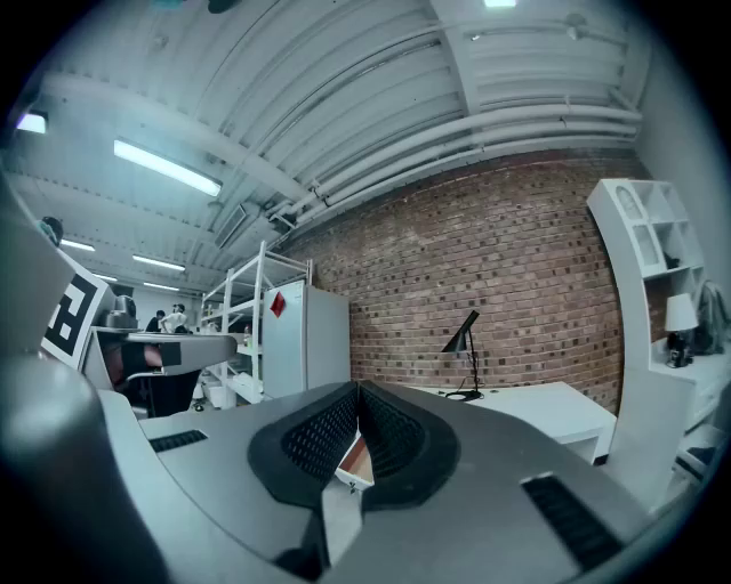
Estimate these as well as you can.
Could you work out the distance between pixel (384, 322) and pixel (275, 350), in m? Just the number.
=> 0.85
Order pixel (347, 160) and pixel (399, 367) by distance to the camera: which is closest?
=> pixel (399, 367)
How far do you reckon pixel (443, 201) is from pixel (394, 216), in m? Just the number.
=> 0.45
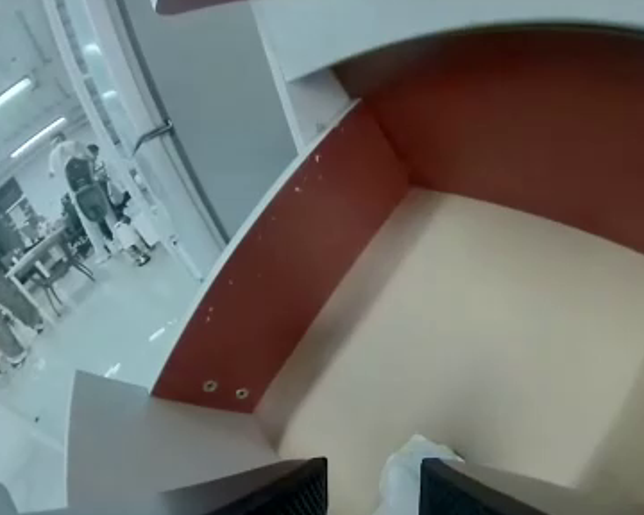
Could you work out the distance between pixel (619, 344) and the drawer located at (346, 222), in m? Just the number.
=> 0.21
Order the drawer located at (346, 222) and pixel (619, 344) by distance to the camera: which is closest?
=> pixel (619, 344)
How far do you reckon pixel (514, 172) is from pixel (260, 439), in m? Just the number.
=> 0.28
